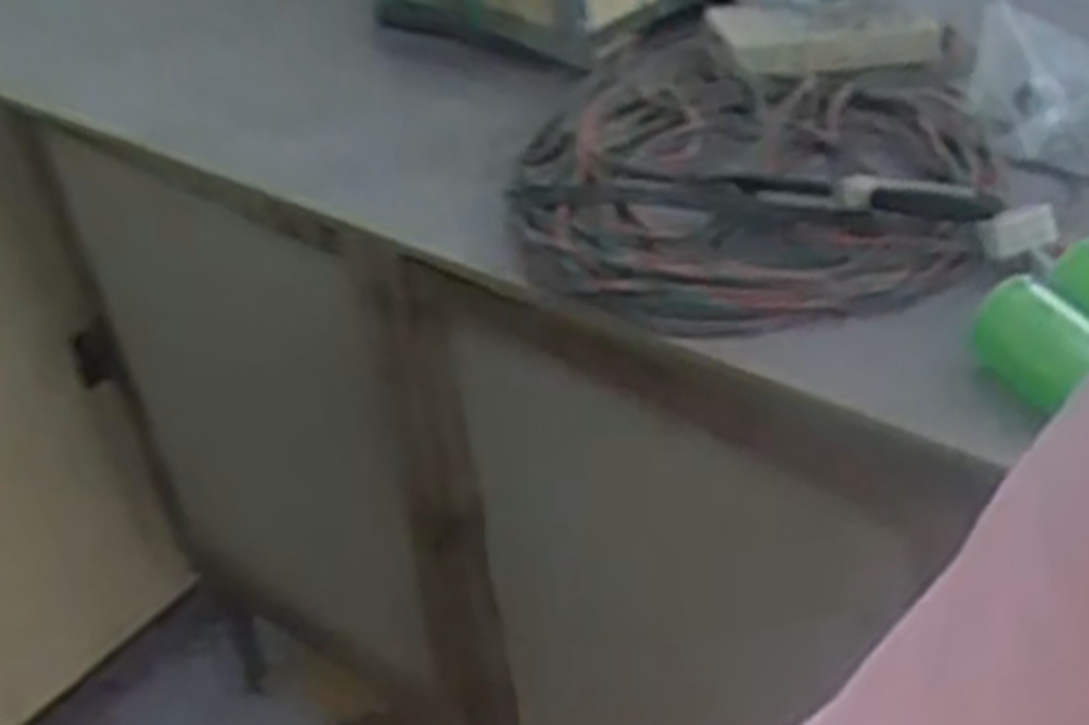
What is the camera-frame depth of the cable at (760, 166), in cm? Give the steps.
Opposite edges: (512, 178), (983, 256)
True size across the line of sight ≈ 33.5 cm
Apparent size = √((983 − 512)² + (256 − 178)²) = 477 px
Focal length ≈ 1460 px
Depth = focal length × true size ÷ apparent size = 1460 × 33.5 ÷ 477 = 102.5 cm
